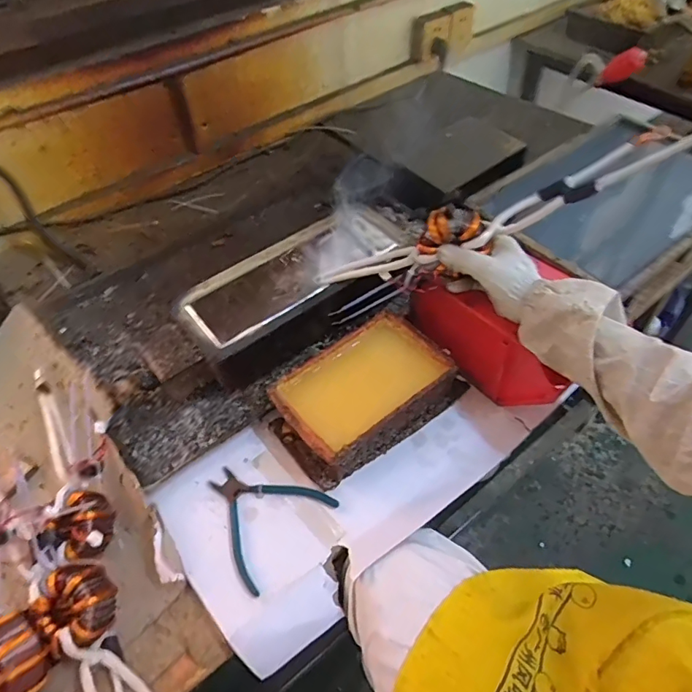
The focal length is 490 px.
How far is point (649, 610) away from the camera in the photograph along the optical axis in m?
0.456

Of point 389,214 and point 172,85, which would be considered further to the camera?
point 172,85

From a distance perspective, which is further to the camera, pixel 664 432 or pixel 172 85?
pixel 172 85

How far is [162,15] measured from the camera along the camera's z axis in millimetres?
909

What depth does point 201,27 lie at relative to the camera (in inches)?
37.32

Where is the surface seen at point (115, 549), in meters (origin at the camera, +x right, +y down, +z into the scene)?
(-0.263, 0.233, 0.567)

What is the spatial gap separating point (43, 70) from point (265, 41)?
409mm

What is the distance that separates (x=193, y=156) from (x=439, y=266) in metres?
0.682

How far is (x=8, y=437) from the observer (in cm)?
66.1

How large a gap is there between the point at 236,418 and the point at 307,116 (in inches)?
30.79

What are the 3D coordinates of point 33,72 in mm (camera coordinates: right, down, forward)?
(-515, -450, 835)

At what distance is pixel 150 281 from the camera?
82.7cm

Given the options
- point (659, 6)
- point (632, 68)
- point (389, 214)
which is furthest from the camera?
point (659, 6)

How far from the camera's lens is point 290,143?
3.646 feet

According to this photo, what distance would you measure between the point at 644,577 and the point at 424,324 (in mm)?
1065

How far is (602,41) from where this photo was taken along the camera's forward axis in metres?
1.402

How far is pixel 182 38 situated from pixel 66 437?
0.770 meters

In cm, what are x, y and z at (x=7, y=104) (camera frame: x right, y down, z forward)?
(-54.8, -39.2, 82.1)

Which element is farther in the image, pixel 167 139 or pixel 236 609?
pixel 167 139

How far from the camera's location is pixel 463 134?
951 millimetres

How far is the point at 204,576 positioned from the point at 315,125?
0.975 metres

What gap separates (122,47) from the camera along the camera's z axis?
35.30 inches

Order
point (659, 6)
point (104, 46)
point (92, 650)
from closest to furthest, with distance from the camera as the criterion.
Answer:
point (92, 650) → point (104, 46) → point (659, 6)
